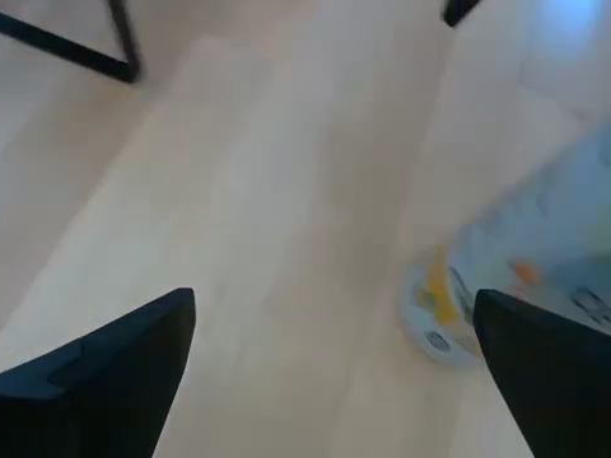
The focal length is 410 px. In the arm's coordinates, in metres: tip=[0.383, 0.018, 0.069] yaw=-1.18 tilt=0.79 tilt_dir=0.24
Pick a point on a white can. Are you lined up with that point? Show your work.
White can: pixel (584, 246)
Spot straight below the gripper: (291, 349)
Error right in the image ≈ 0.064 m
Error up in the image ≈ 0.014 m
Image right, in the arm's axes = (cos(yaw), sin(yaw)) = (cos(-1.18), sin(-1.18)) = (0.381, -0.925)
Image up, in the arm's axes = (-sin(yaw), cos(yaw)) = (0.925, 0.381)
Move = error right × image right + error up × image up = 0.064 × (0.381, -0.925) + 0.014 × (0.925, 0.381) = (0.037, -0.054) m
Goal = tip + move = (0.383, 0.018) + (0.037, -0.054) = (0.420, -0.036) m
Length of the move = √(0.037² + (-0.054)²) = 0.065 m
Lined up (within 0.02 m)? 0.065 ≥ 0.02, so no
